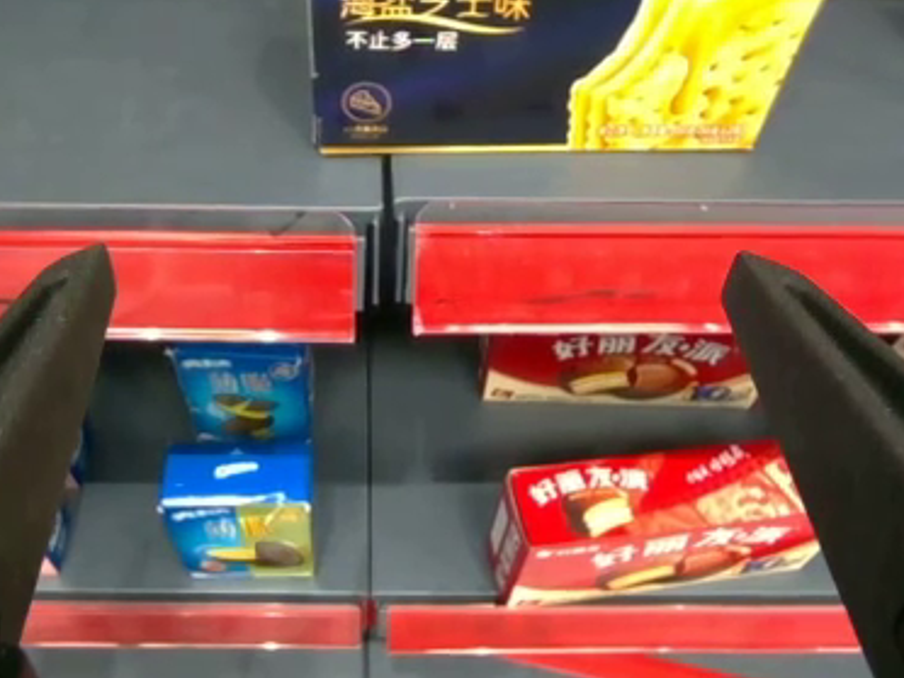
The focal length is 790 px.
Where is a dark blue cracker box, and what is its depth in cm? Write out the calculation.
Location: (234, 506)
Edges: (159, 512), (309, 508)
Apparent size = sqrt((309 - 159)**2 + (512 - 508)**2) = 150 px
True size ~ 9.8 cm
Depth = focal length * true size / apparent size = 790 * 9.8 / 150 = 51.6 cm
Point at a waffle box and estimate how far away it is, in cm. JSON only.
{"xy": [569, 3], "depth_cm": 23.6}
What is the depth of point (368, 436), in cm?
67.8
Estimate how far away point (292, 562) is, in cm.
58.2
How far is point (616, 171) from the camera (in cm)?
27.6
